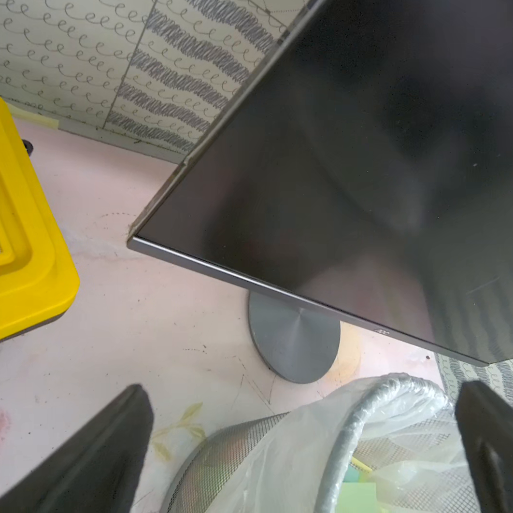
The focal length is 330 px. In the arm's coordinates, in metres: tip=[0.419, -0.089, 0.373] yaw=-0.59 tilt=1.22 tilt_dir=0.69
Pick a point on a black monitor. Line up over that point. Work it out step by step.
Black monitor: pixel (483, 171)
Going straight down, the gripper lands at: (79, 457)
Gap right in the picture ≈ 0.105 m
Gap up in the picture ≈ 0.121 m
Picture right, in the arm's axes = (cos(yaw), sin(yaw)) = (cos(-0.59), sin(-0.59)) = (0.831, -0.556)
Picture up, in the arm's axes = (-sin(yaw), cos(yaw)) = (0.556, 0.831)
Move = gap right · picture right + gap up · picture up = 0.105 · (0.831, -0.556) + 0.121 · (0.556, 0.831) = (0.155, 0.042) m
Target = tip + move = (0.419, -0.089) + (0.155, 0.042) = (0.574, -0.047) m
Distance to move = √(0.155² + 0.042²) = 0.161 m
Lined up before the move (within 0.02 m)? 0.161 ≥ 0.02, so no
